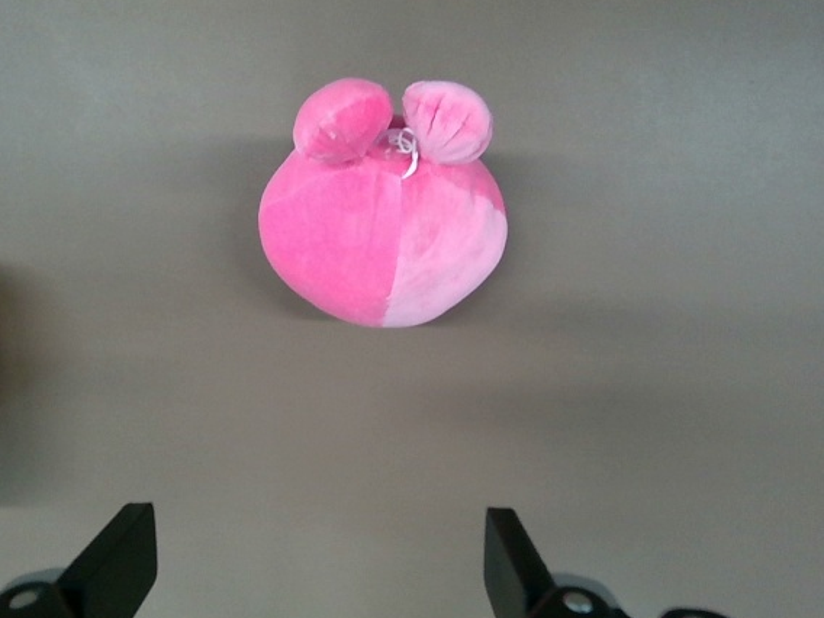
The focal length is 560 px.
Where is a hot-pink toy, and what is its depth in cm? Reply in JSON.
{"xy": [383, 227], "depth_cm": 35.2}
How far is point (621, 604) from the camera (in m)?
0.587
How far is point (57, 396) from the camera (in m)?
0.533
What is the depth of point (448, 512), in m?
0.562
